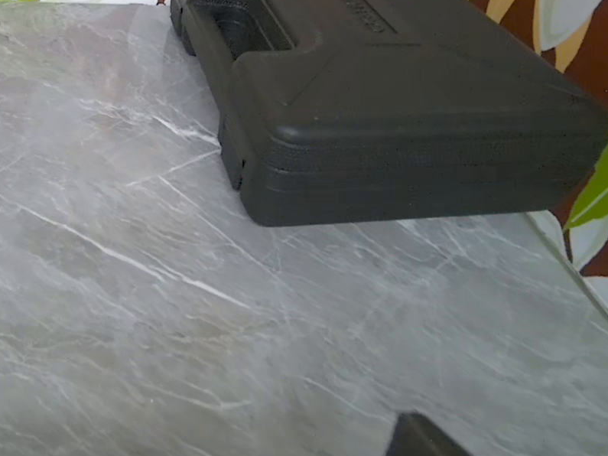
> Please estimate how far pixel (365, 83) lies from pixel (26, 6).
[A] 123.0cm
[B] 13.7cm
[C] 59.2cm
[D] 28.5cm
D
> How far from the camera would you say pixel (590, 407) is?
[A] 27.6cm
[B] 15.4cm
A
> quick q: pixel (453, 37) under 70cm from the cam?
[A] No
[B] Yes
B
